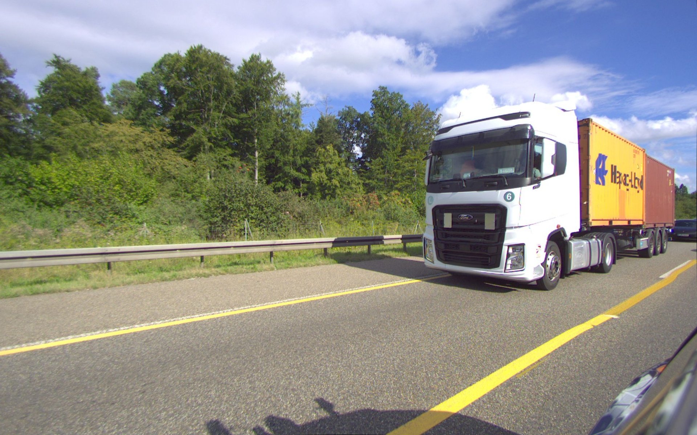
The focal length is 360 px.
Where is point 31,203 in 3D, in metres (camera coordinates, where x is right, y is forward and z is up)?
(-12.41, 14.29, 0.38)

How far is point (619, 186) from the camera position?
10.3 metres

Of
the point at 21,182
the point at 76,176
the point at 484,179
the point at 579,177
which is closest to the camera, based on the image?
the point at 484,179

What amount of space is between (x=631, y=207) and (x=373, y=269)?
836cm

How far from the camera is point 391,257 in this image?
487 inches

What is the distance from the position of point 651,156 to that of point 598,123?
6188 mm

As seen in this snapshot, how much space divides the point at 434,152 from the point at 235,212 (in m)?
12.5

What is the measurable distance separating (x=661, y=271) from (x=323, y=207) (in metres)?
20.6

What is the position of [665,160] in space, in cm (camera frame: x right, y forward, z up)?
(1306, 1463, 209)

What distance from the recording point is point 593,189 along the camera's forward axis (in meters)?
8.86

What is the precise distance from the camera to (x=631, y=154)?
11180 mm

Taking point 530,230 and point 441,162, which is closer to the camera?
point 530,230

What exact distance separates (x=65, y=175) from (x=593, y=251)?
20.8 meters

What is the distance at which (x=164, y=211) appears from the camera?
17.1 meters

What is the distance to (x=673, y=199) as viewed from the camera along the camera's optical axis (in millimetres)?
15641

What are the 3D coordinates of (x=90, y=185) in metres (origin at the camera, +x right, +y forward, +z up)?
(-11.93, 16.94, 1.26)

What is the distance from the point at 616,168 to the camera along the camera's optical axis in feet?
32.9

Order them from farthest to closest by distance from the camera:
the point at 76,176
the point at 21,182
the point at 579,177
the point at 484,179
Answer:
1. the point at 76,176
2. the point at 21,182
3. the point at 579,177
4. the point at 484,179

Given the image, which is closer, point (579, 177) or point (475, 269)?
point (475, 269)

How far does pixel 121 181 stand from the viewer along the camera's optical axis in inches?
720

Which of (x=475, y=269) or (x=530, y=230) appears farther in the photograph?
(x=475, y=269)

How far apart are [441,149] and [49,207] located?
16.1 m

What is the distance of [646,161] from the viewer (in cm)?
1252
